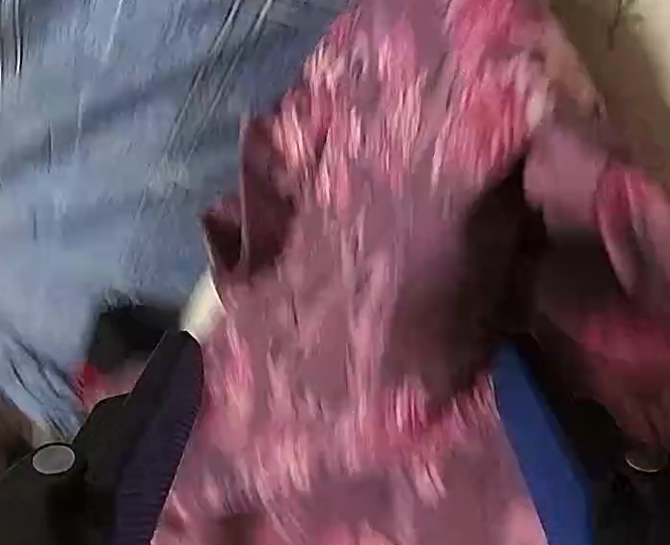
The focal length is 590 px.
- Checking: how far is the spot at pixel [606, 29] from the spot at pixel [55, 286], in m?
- It comes to 0.502 m.
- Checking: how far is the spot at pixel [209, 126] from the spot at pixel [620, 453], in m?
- It comes to 0.310 m.
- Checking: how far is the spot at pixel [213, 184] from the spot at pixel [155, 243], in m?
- It comes to 0.088 m.
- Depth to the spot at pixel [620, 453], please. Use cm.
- It's roughly 7.8 cm from the lens.
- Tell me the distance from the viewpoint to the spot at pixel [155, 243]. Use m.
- It's roughly 0.435 m from the lens.
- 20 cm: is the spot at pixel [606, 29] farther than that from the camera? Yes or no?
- No.
